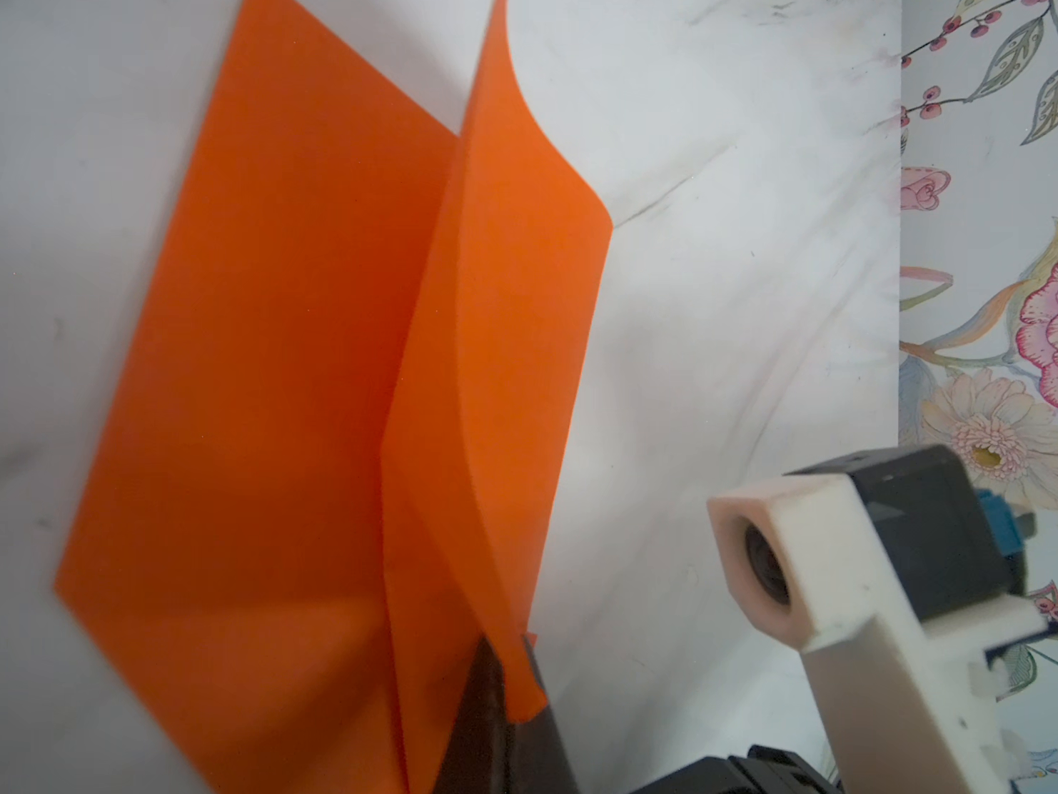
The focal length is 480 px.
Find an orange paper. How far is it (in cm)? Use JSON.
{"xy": [308, 541], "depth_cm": 9.0}
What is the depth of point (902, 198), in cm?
54.6
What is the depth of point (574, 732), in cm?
14.5
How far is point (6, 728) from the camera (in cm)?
6.4
